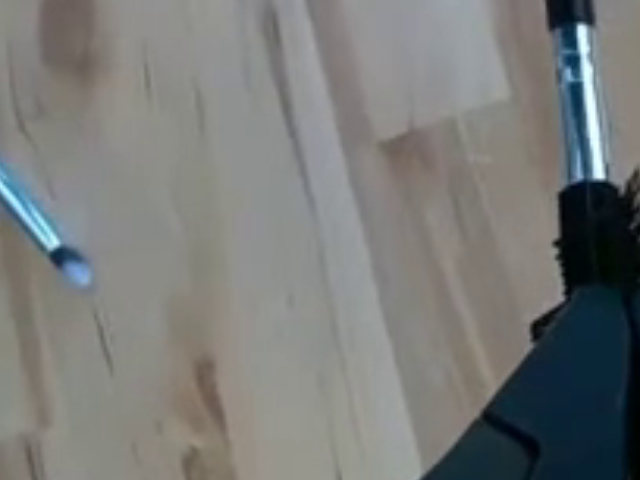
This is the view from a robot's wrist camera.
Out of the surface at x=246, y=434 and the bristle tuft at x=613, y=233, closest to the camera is the bristle tuft at x=613, y=233.
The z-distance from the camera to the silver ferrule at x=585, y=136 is five inches.
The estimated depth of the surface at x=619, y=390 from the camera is three inches.
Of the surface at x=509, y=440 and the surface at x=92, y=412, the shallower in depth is the surface at x=509, y=440.
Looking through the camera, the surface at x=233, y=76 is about eleven inches away.
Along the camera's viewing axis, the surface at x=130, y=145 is eleven inches out.
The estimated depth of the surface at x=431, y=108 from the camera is ten inches.
